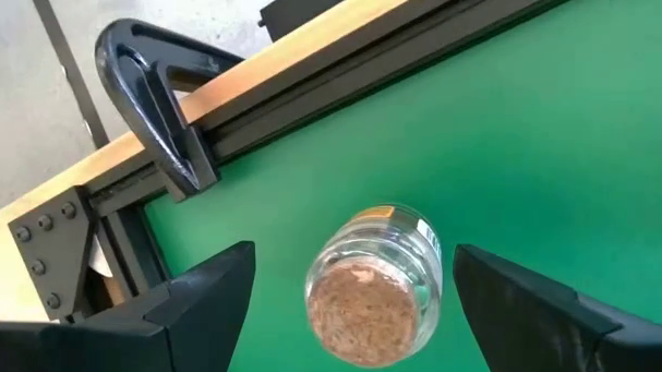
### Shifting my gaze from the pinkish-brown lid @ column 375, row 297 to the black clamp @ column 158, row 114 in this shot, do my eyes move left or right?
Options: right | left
left

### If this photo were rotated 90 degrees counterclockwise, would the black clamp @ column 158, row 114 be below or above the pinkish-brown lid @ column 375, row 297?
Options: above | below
below

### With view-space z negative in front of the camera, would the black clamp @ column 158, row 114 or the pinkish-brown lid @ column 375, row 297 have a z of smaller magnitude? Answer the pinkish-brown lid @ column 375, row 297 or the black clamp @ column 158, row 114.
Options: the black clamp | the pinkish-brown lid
the pinkish-brown lid

